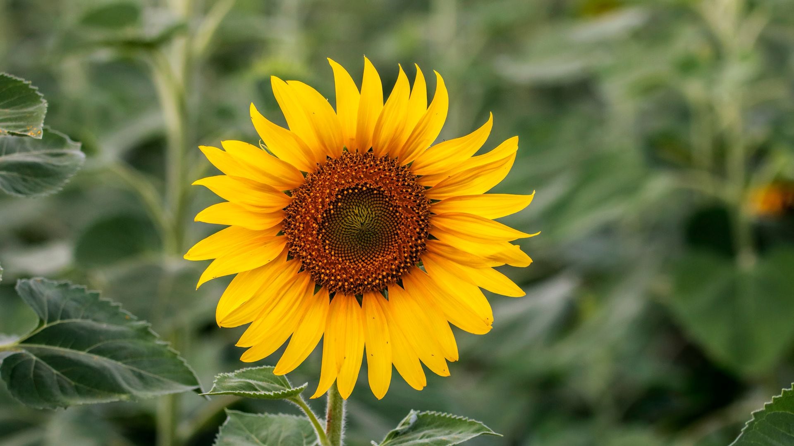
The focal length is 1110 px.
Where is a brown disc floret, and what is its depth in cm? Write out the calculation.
Pixel: (358, 223)
Endpoints: (293, 256), (423, 188)
Size in the image = sqrt((423 - 293)**2 + (256 - 188)**2) = 147 px
Actual size ~ 7.3 cm
Depth = focal length * actual size / size in the image = 1110 * 7.3 / 147 = 55.1 cm
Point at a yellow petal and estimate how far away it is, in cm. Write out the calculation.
Pixel: (376, 344)
Endpoints: (372, 293), (381, 397)
Size in the image = sqrt((381 - 372)**2 + (397 - 293)**2) = 104 px
Actual size ~ 5.0 cm
Depth = focal length * actual size / size in the image = 1110 * 5.0 / 104 = 53.4 cm
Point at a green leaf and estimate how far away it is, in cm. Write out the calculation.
Pixel: (255, 384)
Endpoints: (212, 383), (307, 385)
Size in the image = sqrt((307 - 212)**2 + (385 - 383)**2) = 95 px
Actual size ~ 4.2 cm
Depth = focal length * actual size / size in the image = 1110 * 4.2 / 95 = 49.1 cm
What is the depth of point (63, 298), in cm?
53.1
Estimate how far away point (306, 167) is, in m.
0.54
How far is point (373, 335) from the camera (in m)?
0.53
